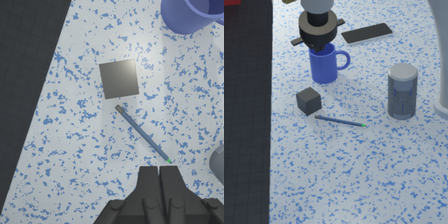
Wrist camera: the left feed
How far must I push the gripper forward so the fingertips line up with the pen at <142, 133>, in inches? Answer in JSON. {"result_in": 6.4}
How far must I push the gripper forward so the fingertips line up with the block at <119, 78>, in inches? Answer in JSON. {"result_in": 5.9}
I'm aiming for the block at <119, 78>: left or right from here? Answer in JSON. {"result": "left"}
